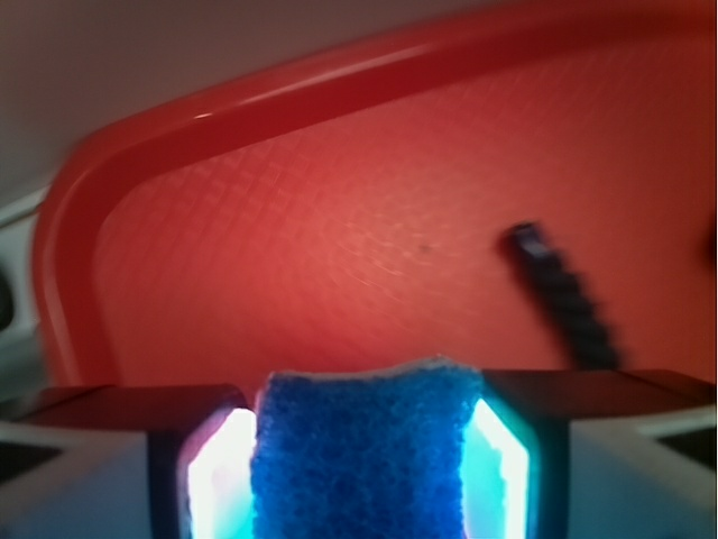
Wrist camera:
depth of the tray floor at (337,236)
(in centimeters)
16.6 cm
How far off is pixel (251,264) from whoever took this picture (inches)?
6.5 in
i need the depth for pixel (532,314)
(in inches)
6.4 in
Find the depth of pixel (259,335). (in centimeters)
16.4 cm
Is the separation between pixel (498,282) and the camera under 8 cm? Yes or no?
no
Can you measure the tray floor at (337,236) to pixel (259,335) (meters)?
0.056 m
